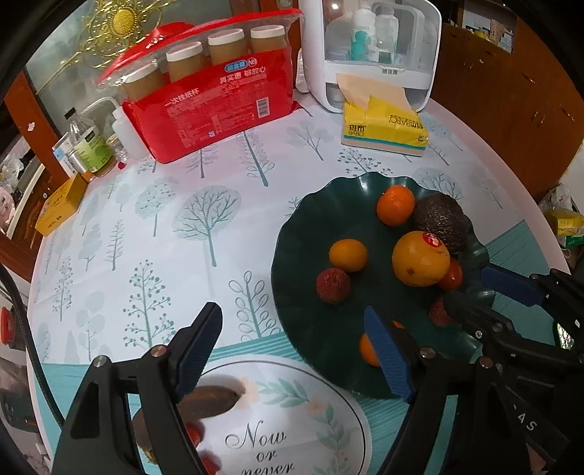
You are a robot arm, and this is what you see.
### camera to the brown fruit near (215,398) distance pls
5.9 inches

### The spot at (168,217) or the spot at (310,249): which one is farther away from the camera?
The spot at (168,217)

### Find the distance between the yellow tissue pack near (383,124) and the spot at (189,74).
11.4 inches

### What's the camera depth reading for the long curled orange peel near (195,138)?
Not visible

### Point to the dark green scalloped plate, then give the depth in inches.
(317,343), 6.8 inches

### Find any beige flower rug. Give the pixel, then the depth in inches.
Not visible

